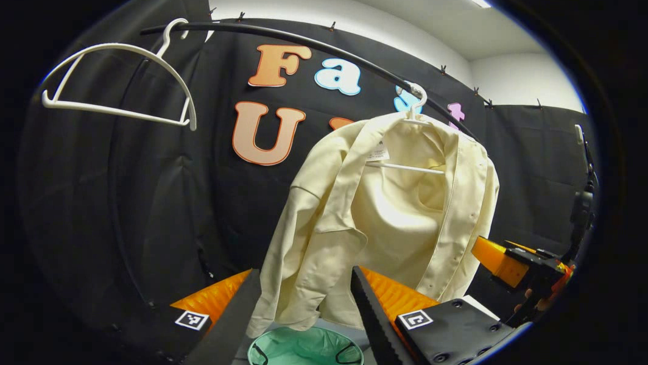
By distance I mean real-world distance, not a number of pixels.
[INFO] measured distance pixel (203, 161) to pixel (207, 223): 375 millimeters
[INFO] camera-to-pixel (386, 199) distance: 354 millimeters
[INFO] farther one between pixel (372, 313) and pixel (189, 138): pixel (189, 138)
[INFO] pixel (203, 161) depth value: 807 millimeters
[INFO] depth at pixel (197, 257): 832 millimeters
